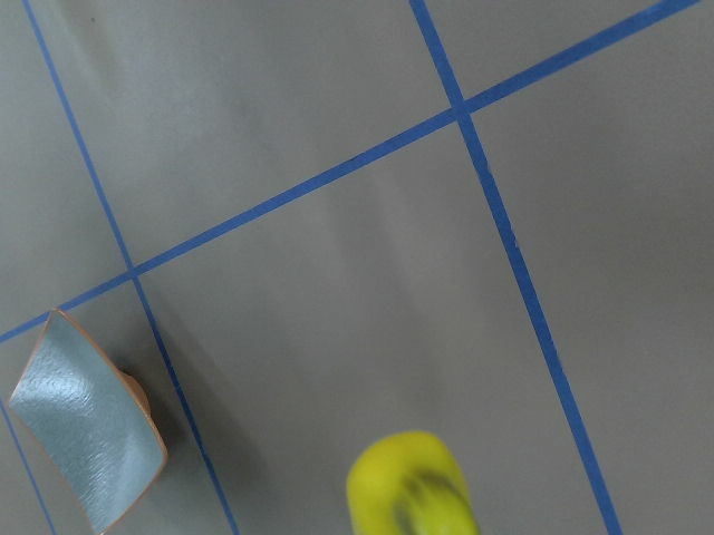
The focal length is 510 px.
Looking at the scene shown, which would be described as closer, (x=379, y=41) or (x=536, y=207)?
(x=536, y=207)

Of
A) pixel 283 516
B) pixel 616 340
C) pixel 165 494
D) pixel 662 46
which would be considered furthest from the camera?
pixel 165 494

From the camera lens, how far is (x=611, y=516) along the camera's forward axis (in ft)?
1.235

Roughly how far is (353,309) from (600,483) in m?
0.229

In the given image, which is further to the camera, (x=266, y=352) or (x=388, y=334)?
(x=266, y=352)

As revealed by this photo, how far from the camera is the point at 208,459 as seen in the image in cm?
57.6

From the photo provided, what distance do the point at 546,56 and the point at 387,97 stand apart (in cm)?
11.5

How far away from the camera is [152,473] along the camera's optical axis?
1.739ft

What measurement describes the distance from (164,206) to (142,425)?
225mm

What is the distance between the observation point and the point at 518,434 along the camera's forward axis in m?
0.397

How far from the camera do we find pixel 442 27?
0.361 meters

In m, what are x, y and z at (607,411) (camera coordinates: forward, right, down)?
(0.362, 0.176, 0.103)

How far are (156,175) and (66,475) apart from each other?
0.375 metres

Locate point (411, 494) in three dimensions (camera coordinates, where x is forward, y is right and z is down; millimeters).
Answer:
(214, 22, 95)

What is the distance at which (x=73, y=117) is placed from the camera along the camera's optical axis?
563 mm

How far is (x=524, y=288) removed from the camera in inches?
14.63

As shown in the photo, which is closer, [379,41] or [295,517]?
[379,41]

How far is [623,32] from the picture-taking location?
1.024 feet

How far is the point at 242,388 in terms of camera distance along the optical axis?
1.731 feet

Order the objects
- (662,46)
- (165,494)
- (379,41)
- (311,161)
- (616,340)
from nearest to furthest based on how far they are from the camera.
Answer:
(662,46), (616,340), (379,41), (311,161), (165,494)

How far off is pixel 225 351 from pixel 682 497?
1.329ft

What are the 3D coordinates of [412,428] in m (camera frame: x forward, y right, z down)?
(0.441, 0.047, 0.140)

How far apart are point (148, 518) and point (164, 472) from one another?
9.1cm
